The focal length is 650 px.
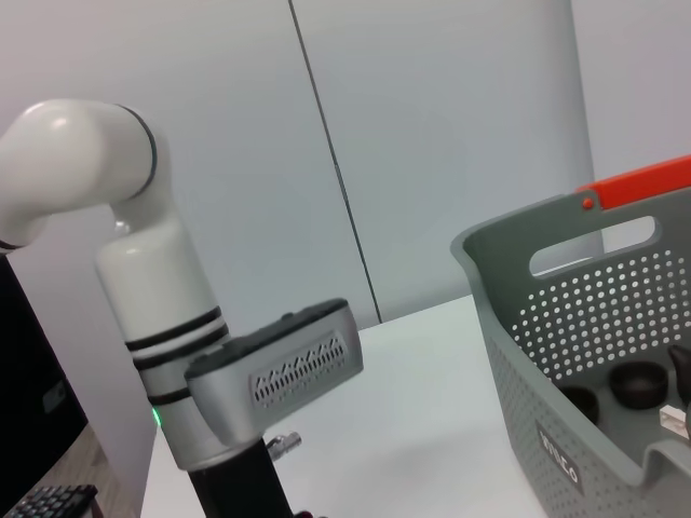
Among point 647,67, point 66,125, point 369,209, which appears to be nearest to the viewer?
point 66,125

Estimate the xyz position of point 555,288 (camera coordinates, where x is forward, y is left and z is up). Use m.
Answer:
(0.551, -0.171, -0.021)

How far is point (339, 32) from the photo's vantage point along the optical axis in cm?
71.3

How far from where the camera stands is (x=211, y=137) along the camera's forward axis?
73.9 centimetres

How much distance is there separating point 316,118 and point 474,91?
0.185 m

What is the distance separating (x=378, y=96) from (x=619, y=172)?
297 mm

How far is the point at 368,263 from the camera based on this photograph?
0.822 meters

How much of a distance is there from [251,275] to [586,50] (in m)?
0.467

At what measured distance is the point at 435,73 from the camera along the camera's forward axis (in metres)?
0.744

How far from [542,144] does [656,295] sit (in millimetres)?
285

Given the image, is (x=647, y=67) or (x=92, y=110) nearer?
(x=92, y=110)

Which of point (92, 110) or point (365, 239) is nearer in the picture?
point (92, 110)

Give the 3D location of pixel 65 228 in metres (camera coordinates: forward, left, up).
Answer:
(0.759, 0.329, 0.041)

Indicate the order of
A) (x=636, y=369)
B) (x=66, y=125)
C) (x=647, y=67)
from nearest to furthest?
(x=66, y=125), (x=636, y=369), (x=647, y=67)

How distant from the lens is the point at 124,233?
380 mm

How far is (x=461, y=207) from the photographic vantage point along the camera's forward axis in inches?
31.93

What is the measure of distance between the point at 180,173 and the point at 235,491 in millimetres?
459

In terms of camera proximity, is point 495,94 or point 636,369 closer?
point 636,369

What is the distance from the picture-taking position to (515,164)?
2.620 ft

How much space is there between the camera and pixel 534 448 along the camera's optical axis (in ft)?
1.451

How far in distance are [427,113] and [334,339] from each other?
1.448 ft

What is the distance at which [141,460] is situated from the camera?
0.883 metres

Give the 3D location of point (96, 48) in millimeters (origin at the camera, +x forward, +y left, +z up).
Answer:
(689, 266, 225)
